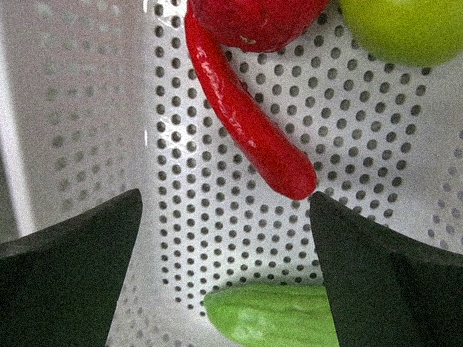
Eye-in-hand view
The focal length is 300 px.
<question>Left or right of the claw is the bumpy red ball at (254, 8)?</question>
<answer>From what I can see, right.</answer>
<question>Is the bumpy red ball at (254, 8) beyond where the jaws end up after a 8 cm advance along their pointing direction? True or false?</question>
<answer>False</answer>
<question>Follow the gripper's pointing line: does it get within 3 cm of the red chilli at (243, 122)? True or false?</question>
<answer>True</answer>
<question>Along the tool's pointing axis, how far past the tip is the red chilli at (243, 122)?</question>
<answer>Still 4 cm.</answer>
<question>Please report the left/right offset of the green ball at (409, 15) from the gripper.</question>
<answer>Probably 7 cm right.</answer>
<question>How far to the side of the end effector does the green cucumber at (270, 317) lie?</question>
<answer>Close to 3 cm right.</answer>
